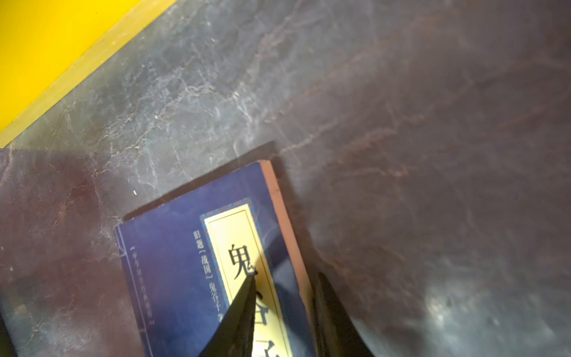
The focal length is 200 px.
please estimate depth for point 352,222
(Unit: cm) Relative to the camera, point 352,222 sits at a depth of 8.9 cm.
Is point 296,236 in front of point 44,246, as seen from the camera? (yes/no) Yes
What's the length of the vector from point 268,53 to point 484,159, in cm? The direct distance between point 268,53 and point 484,159 works out to 9.8 cm.
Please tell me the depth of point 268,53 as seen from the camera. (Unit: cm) The picture puts point 268,53 at a depth of 9.9 cm.
